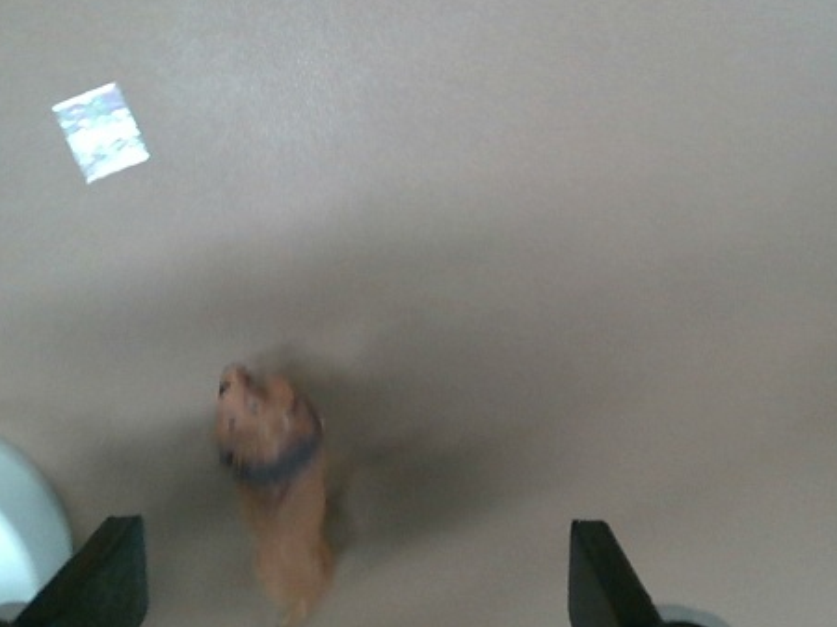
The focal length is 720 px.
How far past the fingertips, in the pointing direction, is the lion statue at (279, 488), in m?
0.061 m
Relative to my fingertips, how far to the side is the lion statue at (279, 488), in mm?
left by 29 mm
